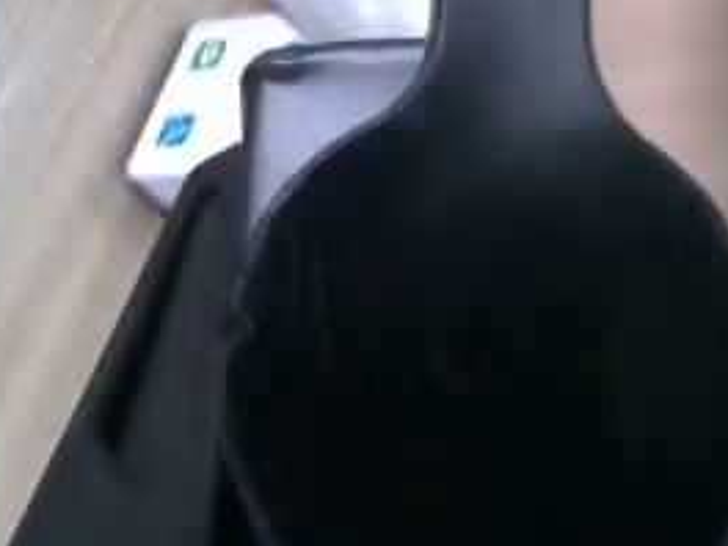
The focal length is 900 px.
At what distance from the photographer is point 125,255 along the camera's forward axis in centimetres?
40.7

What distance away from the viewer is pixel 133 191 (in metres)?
0.413

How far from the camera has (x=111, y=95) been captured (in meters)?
0.403

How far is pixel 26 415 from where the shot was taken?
14.14 inches

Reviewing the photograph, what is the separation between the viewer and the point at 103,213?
1.300 ft

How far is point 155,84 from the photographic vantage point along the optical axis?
1.396ft

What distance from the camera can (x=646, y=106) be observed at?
0.728 metres

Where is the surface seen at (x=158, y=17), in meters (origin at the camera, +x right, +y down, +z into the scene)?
(-0.101, -0.124, 0.429)

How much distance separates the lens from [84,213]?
1.270ft

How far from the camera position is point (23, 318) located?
1.178 feet
